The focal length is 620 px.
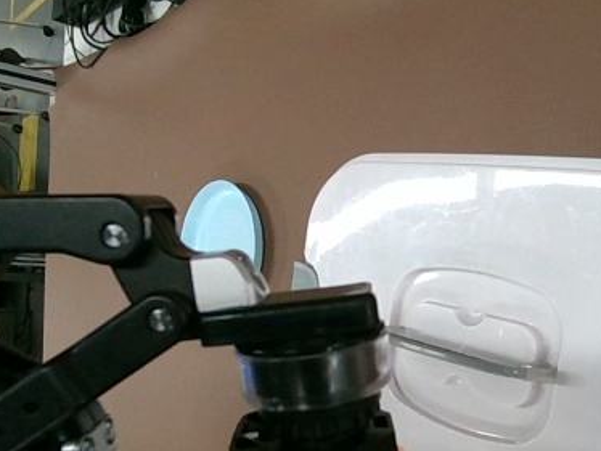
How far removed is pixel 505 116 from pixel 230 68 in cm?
45.7

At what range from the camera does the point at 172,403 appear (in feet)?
2.88

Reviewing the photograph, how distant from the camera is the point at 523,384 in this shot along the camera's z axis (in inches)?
13.07

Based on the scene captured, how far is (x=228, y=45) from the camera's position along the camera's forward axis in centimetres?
89.2

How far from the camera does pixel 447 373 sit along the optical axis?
14.67 inches

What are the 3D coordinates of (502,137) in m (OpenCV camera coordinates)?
(0.178, -0.078, 0.539)

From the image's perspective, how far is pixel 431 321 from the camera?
0.39 metres

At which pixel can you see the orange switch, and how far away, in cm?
[320, 369], 13.1 cm

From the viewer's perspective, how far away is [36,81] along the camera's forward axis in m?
1.44

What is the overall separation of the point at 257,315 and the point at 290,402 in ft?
0.07

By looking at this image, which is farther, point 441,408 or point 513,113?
point 513,113

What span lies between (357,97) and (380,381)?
0.58 metres

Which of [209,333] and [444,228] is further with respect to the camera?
[444,228]

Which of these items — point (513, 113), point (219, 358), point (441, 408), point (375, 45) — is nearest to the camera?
point (441, 408)

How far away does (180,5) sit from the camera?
3.318 ft

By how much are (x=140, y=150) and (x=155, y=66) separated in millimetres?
135

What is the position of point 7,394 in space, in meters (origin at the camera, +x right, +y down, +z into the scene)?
(-0.059, 0.034, 0.131)

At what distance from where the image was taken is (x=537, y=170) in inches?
13.39
